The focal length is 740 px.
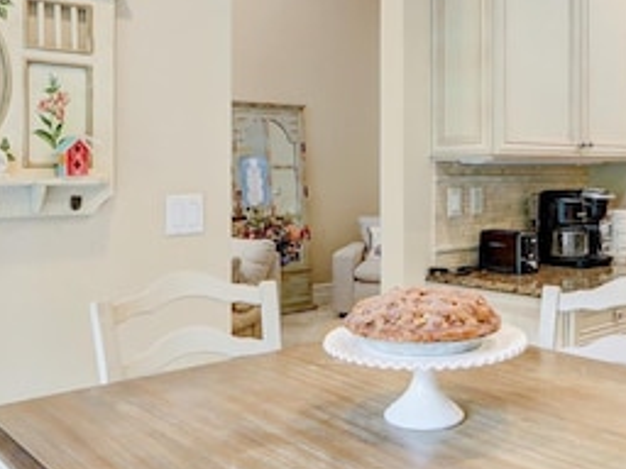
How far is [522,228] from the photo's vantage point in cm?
332

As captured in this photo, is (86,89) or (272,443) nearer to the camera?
(272,443)

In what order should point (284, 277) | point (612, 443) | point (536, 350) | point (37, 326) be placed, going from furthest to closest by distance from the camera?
point (284, 277), point (37, 326), point (536, 350), point (612, 443)

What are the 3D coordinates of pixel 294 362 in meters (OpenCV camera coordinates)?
(-0.03, 0.29, 1.76)

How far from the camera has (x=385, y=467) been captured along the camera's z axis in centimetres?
114

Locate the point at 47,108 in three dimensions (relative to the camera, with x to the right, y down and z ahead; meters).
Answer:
(-0.67, -0.33, 2.00)

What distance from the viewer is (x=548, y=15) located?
9.24 feet

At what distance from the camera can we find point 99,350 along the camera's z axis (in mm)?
1754

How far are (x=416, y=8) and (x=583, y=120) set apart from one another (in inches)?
33.9

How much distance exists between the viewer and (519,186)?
3.30 metres

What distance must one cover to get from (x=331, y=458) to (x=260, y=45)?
596 centimetres

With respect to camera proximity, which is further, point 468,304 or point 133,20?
point 133,20

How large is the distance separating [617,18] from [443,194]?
1.17 m

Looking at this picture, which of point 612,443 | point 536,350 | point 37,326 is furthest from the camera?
point 37,326

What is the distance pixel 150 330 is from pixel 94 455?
1.06 m

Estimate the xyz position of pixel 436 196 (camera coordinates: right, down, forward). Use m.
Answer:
(0.51, -0.16, 2.98)

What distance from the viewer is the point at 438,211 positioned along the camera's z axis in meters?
2.99

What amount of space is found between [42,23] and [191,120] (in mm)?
493

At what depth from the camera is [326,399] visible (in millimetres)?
1477

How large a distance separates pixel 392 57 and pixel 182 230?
43.9 inches

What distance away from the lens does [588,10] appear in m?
2.96

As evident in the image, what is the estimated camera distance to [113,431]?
4.42ft

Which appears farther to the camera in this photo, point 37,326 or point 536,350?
point 37,326
